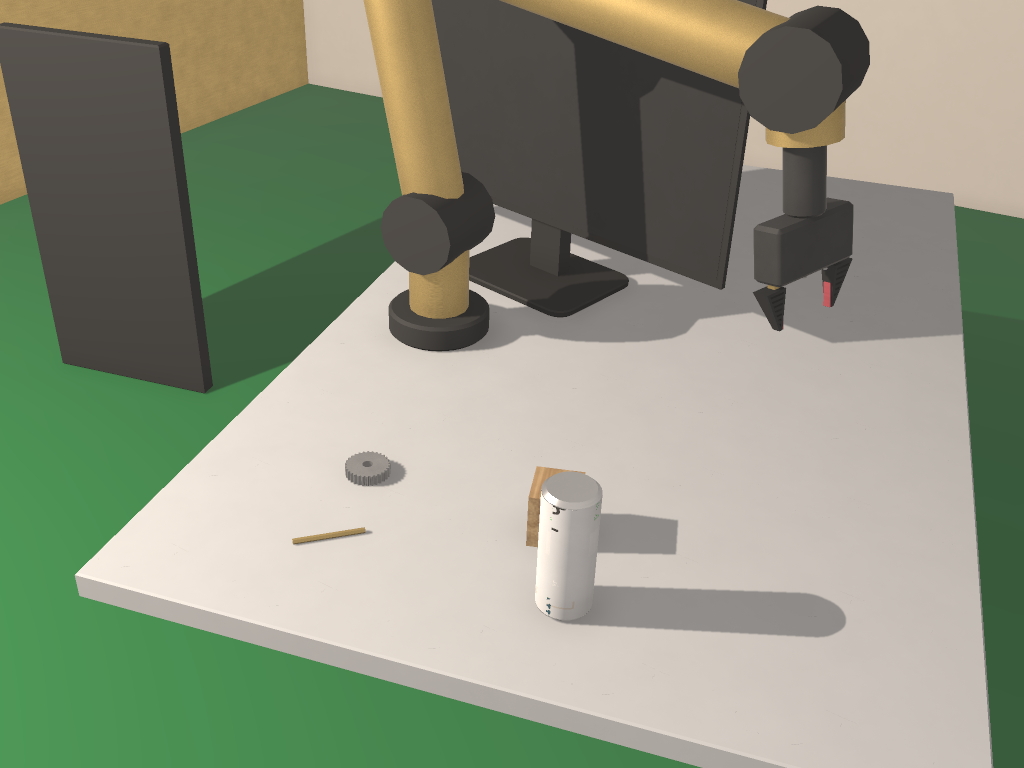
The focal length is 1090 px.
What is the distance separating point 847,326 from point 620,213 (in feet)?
1.165

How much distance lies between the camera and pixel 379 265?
3089mm

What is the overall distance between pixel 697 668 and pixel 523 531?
23.5 centimetres

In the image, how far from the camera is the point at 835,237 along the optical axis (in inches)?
45.54

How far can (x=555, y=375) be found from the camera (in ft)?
4.467

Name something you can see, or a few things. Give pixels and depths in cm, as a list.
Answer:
- can [567,545]: 93.7 cm

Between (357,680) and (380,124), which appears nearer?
(357,680)

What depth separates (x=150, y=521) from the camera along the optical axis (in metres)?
1.089

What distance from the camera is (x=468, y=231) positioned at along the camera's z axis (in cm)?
134.9

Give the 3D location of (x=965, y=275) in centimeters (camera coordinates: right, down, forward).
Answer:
(131.8, -31.5, 316.0)

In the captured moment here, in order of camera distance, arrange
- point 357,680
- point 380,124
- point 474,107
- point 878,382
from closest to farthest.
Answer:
point 878,382, point 474,107, point 357,680, point 380,124

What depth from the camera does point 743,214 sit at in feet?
6.043

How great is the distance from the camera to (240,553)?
1.052m

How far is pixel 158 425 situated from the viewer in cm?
235.6

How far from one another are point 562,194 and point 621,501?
0.533m

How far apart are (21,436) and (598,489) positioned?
69.49 inches

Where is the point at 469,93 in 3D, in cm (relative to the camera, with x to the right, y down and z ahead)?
(-6.1, -41.6, 155.8)

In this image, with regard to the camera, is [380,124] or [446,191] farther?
[380,124]
